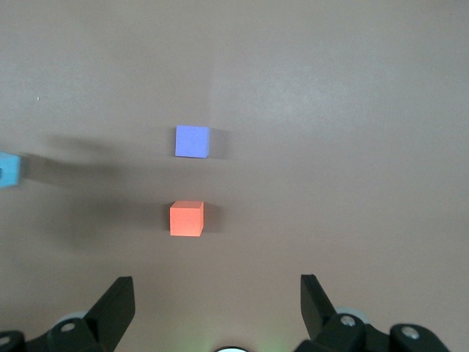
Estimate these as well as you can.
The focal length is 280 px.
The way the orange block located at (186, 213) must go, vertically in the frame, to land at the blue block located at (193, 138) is up.
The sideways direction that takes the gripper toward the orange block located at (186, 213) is left.
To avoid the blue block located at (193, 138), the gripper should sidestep right.
